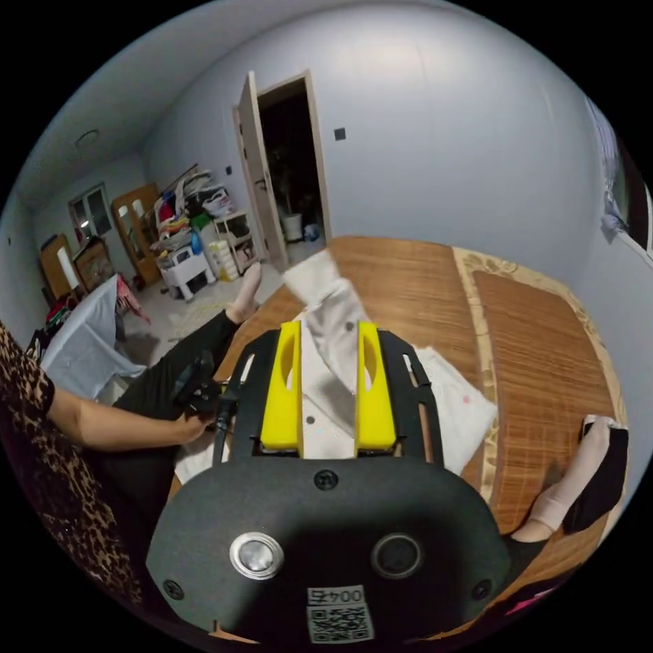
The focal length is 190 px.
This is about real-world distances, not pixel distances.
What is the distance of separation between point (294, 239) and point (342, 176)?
6.191 feet

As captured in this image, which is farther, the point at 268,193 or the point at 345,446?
the point at 268,193

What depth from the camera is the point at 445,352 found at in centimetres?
47.2

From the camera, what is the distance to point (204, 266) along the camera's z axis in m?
2.24

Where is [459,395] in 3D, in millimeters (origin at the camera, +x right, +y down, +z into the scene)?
(305, 156, 366)

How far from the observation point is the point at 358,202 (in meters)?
1.60

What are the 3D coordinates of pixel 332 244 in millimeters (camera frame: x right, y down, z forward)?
(38, -524, 1182)

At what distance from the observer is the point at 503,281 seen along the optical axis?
0.71 meters

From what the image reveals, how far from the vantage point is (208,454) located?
0.33 meters

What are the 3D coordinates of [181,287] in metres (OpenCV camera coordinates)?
(-1.820, -0.501, 2.034)

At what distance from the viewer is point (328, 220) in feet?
6.20

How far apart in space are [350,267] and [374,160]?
110.1 cm

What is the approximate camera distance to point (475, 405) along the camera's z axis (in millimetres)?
331

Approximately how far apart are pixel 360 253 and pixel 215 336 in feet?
2.76

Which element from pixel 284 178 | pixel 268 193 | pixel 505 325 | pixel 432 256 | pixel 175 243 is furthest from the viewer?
pixel 284 178

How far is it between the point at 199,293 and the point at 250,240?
1.01 m

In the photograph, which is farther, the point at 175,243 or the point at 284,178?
the point at 284,178

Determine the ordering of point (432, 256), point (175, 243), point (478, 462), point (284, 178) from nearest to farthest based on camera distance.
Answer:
point (478, 462) < point (432, 256) < point (175, 243) < point (284, 178)

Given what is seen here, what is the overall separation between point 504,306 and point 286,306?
0.87 meters

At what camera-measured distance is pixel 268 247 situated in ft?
7.90

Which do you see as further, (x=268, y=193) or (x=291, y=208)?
(x=291, y=208)

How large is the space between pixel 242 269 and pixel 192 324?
99.5 cm

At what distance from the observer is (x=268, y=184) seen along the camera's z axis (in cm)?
136.6
